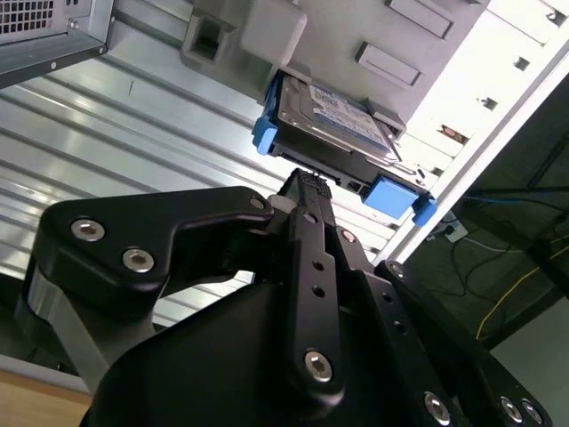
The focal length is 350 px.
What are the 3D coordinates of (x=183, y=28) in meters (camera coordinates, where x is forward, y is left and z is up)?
(0.307, 0.087, 0.160)

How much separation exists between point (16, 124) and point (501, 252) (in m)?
1.606

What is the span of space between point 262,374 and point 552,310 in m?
1.973

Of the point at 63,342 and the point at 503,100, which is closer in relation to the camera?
the point at 63,342

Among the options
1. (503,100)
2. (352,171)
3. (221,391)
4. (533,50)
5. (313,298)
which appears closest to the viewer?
(221,391)

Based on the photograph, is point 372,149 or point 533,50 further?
point 533,50

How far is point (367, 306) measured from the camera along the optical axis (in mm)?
90

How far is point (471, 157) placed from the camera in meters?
0.365

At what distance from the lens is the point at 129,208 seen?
8.3 centimetres

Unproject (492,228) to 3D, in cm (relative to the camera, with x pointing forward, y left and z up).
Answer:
(135.9, -81.2, -6.3)

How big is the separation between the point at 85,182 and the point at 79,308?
378 mm

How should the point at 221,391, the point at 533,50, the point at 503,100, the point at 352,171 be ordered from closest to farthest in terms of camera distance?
the point at 221,391 < the point at 352,171 < the point at 533,50 < the point at 503,100

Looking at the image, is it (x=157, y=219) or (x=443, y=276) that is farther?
(x=443, y=276)

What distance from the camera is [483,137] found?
353mm

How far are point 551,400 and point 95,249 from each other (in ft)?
6.373

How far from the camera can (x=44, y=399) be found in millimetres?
846

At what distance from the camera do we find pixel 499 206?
130.3 cm

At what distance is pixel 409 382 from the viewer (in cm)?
6.8

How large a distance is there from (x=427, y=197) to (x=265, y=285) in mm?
152

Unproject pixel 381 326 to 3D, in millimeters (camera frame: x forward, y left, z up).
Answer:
(82, -23, -27)

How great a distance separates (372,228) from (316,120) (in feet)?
0.759

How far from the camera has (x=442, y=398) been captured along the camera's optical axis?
68mm

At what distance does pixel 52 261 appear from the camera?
6.8cm
